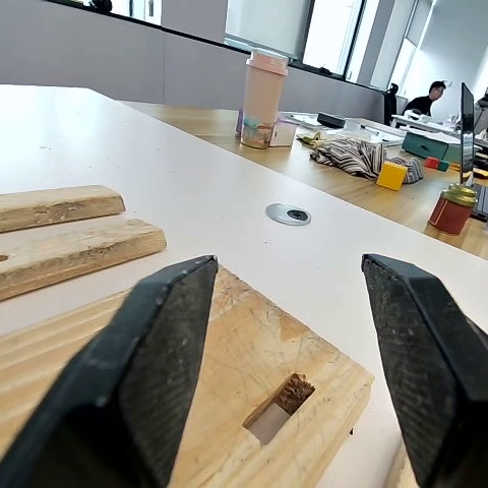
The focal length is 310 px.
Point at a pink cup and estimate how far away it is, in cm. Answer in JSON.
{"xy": [265, 68], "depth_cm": 63.2}
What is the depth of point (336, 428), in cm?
13.0
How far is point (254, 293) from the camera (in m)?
0.19
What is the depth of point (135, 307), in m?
0.07
